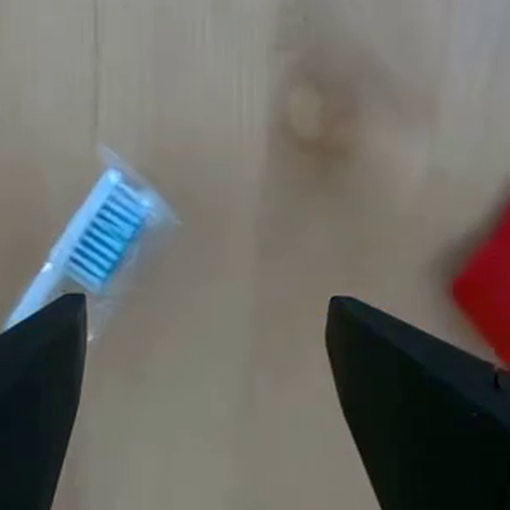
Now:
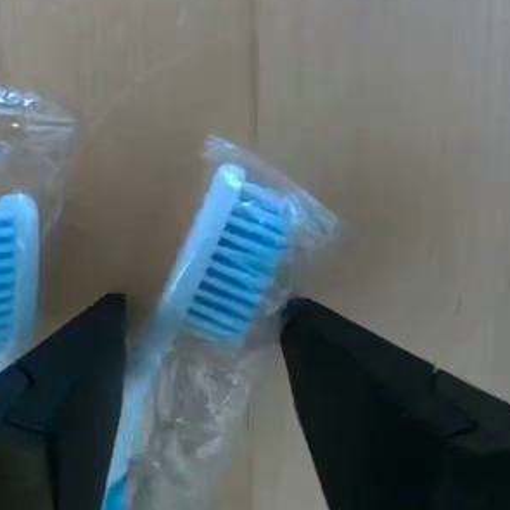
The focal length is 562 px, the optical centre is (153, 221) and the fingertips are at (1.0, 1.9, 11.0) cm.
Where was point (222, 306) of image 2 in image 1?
[94, 259]
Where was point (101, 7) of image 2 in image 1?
[7, 51]
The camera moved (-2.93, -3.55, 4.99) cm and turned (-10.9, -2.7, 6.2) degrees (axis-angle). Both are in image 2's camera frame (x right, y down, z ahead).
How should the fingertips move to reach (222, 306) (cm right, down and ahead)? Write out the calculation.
Match in image 1: (94, 259)
Lens distortion: small
With the camera's turn undone = (94, 259) rotated by (10.9, 2.7, -6.2) degrees = (119, 157)
Parallax in y = 157 - 306 = -149 px
Pixels from centre = 157 - 221 = -64 px
Depth = (focal length × move down - pixels from centre × move ahead) / parallax = (562 × (-3.55) - (-64) × 4.99) / (-149) = (-1995.1 - (-319.36)) / (-149) = -1675.74 / (-149) = 11.2 cm
Right of the camera = (x - centre x) × depth / focal length = (222 - 153) × 11.2 / 562 = 1.4 cm
Down from the camera = (y - centre y) × depth / focal length = (306 - 221) × 11.2 / 562 = 1.7 cm
Offset = (right, down, depth) - fingertips = (1.4, 1.7, 11.2) - (1.0, 1.9, 11.0) = (0.4, -0.2, 0.2) cm
Would the fingertips close on that exact spot? yes
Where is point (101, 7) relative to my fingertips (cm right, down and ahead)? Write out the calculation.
Match in image 1: (7, 51)
Lens distortion: small
With the camera's turn undone = (7, 51) rotated by (10.9, 2.7, -6.2) degrees = (0, -54)
Parallax in x = 0 - 101 = -101 px
Pixels from centre = 0 - 153 = -153 px
Depth = (focal length × move right - pixels from centre × move ahead) / parallax = (562 × (-2.93) - (-153) × 4.99) / (-101) = (-1646.66 - (-763.47)) / (-101) = -883.19 / (-101) = 8.7 cm
Right of the camera = (x - centre x) × depth / focal length = (101 - 153) × 8.7 / 562 = -0.8 cm
Down from the camera = (y - centre y) × depth / focal length = (7 - 221) × 8.7 / 562 = -3.3 cm
Offset = (right, down, depth) - fingertips = (-0.8, -3.3, 8.7) - (1.0, 1.9, 11.0) = (-1.8, -5.2, -2.3) cm
Would the fingertips close on that exact spot? no
